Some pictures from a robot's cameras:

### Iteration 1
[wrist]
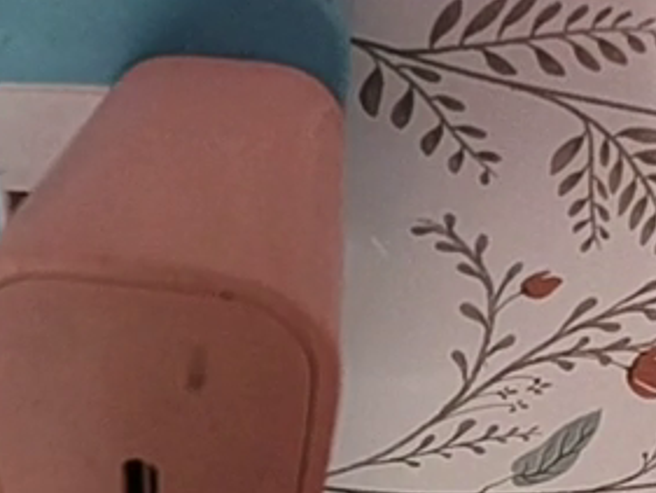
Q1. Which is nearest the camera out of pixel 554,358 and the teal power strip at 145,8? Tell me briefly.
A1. The nearer one is the teal power strip at 145,8.

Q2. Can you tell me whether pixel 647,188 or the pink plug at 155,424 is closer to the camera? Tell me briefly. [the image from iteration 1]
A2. The pink plug at 155,424 is closer to the camera.


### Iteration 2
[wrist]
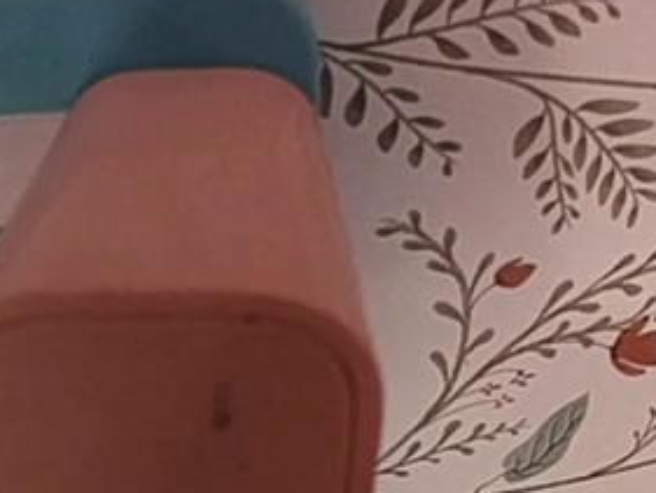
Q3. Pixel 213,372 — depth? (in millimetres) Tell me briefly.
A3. Roughly 44mm from the viewpoint.

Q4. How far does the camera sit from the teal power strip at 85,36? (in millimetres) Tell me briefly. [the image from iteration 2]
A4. 73mm or so.

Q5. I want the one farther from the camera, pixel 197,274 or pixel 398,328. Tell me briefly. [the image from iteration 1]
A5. Looks like pixel 398,328.

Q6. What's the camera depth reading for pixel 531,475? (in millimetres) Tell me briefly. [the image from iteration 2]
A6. Estimated at 154mm.

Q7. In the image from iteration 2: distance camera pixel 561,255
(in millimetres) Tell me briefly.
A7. 128mm, roughly.

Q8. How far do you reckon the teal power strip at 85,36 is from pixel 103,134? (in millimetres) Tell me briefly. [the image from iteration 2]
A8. Close to 18mm.

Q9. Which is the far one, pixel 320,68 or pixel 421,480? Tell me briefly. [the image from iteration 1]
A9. Pixel 421,480 is deeper.

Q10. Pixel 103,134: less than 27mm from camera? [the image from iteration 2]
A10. nope

